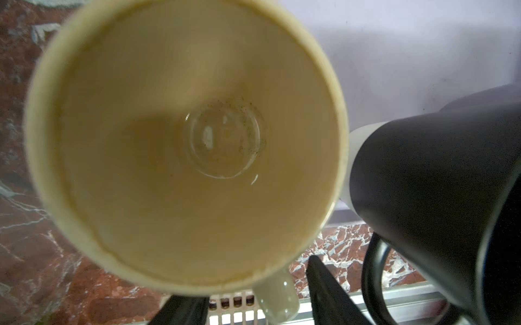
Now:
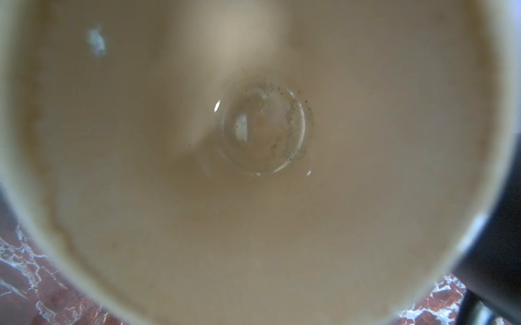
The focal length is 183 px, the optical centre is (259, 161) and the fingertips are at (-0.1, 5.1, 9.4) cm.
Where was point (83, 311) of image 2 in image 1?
[42, 282]
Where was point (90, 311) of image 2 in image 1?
[51, 282]
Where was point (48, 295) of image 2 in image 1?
[1, 268]
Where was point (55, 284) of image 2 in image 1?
[9, 257]
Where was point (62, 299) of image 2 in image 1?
[18, 273]
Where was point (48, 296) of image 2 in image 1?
[2, 270]
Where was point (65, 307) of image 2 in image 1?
[22, 280]
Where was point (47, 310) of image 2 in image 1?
[2, 285]
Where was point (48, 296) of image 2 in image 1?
[1, 269]
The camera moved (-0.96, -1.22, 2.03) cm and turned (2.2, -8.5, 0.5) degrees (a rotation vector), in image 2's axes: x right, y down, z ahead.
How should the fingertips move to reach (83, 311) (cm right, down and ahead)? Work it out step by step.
In image 1: (42, 282)
Lens distortion: small
Corrected for the turn = (42, 282) rotated by (-2.2, 8.5, -0.5) degrees = (95, 276)
Shift in y = 276 - 311 = -35 px
Pixels from centre = 276 - 161 = 115 px
Depth = (focal length × move down - pixels from centre × move ahead) / shift = (183 × (-1.22) - 115 × 2.03) / (-35) = (-223.26 - 233.45) / (-35) = -456.71 / (-35) = 13.0 cm
Right of the camera ≈ -12.6 cm
Down from the camera ≈ 9.9 cm
Offset = (right, down, depth) - fingertips = (-12.6, 9.9, 13.0) - (-0.1, 5.1, 9.4) = (-12.5, 4.8, 3.6) cm
Is that point where the fingertips would close? no
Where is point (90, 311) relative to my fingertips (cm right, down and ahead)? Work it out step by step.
In image 1: (51, 282)
Lens distortion: small
Corrected for the turn = (51, 282) rotated by (-2.2, 8.5, -0.5) degrees = (102, 276)
Shift in y = 276 - 311 = -35 px
Pixels from centre = 276 - 161 = 115 px
Depth = (focal length × move down - pixels from centre × move ahead) / shift = (183 × (-1.22) - 115 × 2.03) / (-35) = (-223.26 - 233.45) / (-35) = -456.71 / (-35) = 13.0 cm
Right of the camera ≈ -12.0 cm
Down from the camera ≈ 10.0 cm
Offset = (right, down, depth) - fingertips = (-12.0, 10.0, 13.0) - (-0.1, 5.1, 9.4) = (-11.9, 4.9, 3.6) cm
Is that point where the fingertips would close? no
